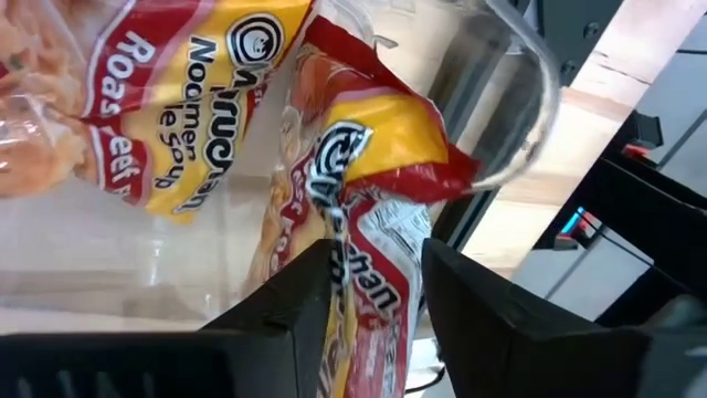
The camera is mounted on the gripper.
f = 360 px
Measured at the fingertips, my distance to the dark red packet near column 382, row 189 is 2.2 centimetres.
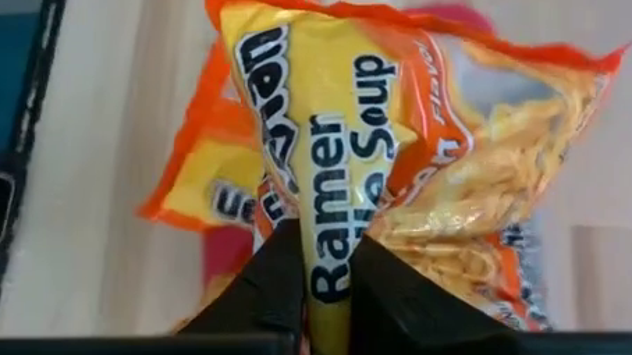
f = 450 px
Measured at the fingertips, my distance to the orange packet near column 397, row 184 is 2.3 centimetres.
